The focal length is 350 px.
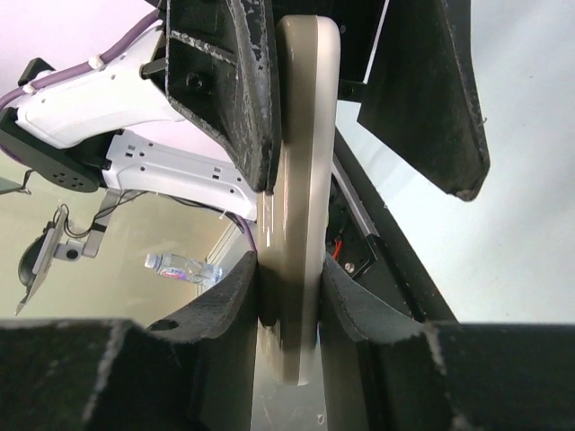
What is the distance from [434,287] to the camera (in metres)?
0.390

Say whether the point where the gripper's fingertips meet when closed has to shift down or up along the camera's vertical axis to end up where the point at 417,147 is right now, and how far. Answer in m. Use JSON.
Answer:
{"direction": "up", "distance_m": 0.041}

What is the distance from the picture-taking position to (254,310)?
116mm

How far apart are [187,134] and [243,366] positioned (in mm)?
715

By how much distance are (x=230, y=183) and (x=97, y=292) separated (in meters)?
1.034

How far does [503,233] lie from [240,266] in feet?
1.031

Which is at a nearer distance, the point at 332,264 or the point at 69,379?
the point at 69,379

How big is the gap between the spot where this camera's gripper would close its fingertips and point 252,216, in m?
0.328

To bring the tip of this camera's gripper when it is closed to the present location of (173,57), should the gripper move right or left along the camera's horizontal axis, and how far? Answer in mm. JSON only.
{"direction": "left", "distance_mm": 43}

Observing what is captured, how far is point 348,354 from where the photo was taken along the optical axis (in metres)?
0.065

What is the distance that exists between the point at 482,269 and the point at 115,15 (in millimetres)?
667

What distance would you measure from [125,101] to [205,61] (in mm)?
195

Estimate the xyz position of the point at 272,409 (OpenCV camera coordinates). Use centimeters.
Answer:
(-3.0, 30.4, 55.5)

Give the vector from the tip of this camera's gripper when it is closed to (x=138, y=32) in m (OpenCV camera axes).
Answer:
(-0.128, -0.173, 0.144)

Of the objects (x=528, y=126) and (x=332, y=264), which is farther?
(x=528, y=126)

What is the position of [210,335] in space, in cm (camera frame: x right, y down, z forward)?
(-1.5, 2.2, 6.4)

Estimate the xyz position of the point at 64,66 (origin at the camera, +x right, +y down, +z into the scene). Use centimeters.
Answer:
(-40.1, -26.7, 61.3)

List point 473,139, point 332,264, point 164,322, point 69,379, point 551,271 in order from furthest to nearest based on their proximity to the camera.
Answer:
point 551,271 > point 332,264 > point 473,139 > point 164,322 > point 69,379

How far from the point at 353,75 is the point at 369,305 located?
0.418 feet

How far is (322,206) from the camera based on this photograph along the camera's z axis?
0.366 feet

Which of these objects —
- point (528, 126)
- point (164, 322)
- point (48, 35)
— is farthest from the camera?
point (48, 35)

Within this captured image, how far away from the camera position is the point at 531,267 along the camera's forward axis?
31.1 cm

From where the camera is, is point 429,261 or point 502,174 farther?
point 429,261

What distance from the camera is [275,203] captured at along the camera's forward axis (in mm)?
114

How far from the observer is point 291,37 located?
9.2cm

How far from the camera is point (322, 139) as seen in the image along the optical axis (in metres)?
0.103

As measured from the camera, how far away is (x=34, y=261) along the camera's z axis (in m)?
0.603
